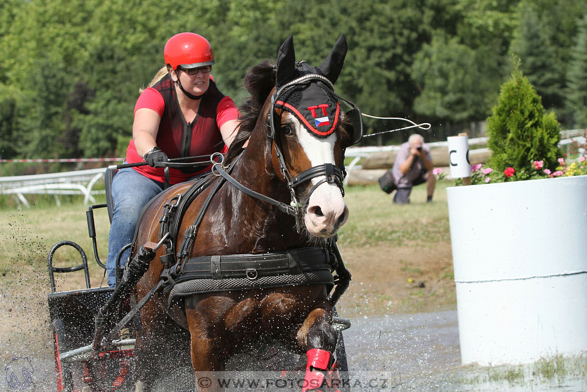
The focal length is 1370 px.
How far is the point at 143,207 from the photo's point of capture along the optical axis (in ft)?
29.3

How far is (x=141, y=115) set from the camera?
870 cm

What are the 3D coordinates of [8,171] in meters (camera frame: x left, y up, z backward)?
(9.17, 0.80, -44.10)

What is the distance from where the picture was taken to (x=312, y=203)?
552 centimetres

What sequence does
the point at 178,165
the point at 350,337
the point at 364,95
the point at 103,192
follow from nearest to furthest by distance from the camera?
the point at 178,165 < the point at 350,337 < the point at 103,192 < the point at 364,95

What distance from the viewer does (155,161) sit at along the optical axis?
808 centimetres

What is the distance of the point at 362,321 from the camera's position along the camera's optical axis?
14.5 metres

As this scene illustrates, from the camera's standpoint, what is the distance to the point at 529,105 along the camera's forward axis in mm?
14460

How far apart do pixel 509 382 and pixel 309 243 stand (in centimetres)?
294

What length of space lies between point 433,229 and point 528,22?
57825 mm

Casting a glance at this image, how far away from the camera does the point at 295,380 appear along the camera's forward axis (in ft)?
24.5

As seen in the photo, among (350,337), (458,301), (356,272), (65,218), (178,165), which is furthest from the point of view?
(65,218)

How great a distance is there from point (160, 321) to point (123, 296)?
513 millimetres

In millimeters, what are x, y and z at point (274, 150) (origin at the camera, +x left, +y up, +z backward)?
(87, 206, -6218)

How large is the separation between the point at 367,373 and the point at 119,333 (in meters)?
2.29

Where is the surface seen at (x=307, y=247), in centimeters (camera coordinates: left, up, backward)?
(-7, -25, -684)

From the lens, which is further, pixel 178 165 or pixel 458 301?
pixel 458 301

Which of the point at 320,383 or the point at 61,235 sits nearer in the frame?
the point at 320,383

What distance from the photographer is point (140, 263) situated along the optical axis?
779cm

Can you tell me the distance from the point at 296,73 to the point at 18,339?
26.1ft

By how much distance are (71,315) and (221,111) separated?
5.61ft

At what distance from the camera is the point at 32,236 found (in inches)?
811

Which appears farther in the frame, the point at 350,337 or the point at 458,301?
the point at 350,337
